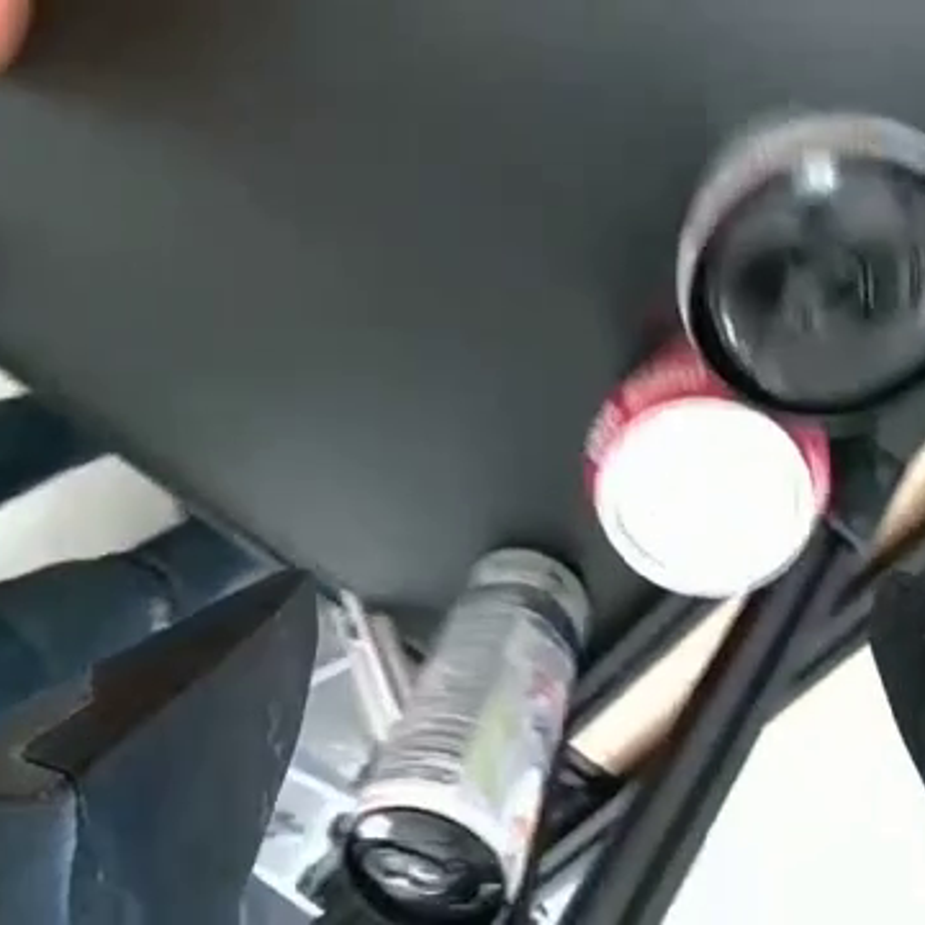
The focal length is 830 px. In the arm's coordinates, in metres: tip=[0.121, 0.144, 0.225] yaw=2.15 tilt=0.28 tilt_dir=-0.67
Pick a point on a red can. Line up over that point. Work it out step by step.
Red can: pixel (707, 489)
Going straight down, the gripper lands at: (702, 261)
Offset right in the picture ≈ 0.013 m
Offset up in the picture ≈ -0.036 m
Picture right, in the arm's axes = (cos(yaw), sin(yaw)) = (cos(2.15), sin(2.15)) = (-0.547, 0.837)
Picture up, in the arm's axes = (-sin(yaw), cos(yaw)) = (-0.837, -0.547)
Move = offset right × picture right + offset up × picture up = 0.013 × (-0.547, 0.837) + (-0.036) × (-0.837, -0.547) = (0.023, 0.031) m
Target = tip + move = (0.121, 0.144) + (0.023, 0.031) = (0.144, 0.175) m
Distance to move = √(0.023² + 0.031²) = 0.039 m
Lined up before the move (within 0.02 m)? 0.039 ≥ 0.02, so no
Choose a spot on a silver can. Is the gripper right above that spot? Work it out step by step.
Silver can: pixel (828, 258)
Going straight down, the gripper lands at: (702, 261)
Offset right in the picture ≈ 0.030 m
Offset up in the picture ≈ 0.032 m
Picture right, in the arm's axes = (cos(yaw), sin(yaw)) = (cos(2.15), sin(2.15)) = (-0.547, 0.837)
Picture up, in the arm's axes = (-sin(yaw), cos(yaw)) = (-0.837, -0.547)
Move = offset right × picture right + offset up × picture up = 0.030 × (-0.547, 0.837) + 0.032 × (-0.837, -0.547) = (-0.043, 0.008) m
Target = tip + move = (0.121, 0.144) + (-0.043, 0.008) = (0.078, 0.152) m
Distance to move = √((-0.043)² + 0.008²) = 0.044 m
Lined up (within 0.02 m)? 0.044 ≥ 0.02, so no
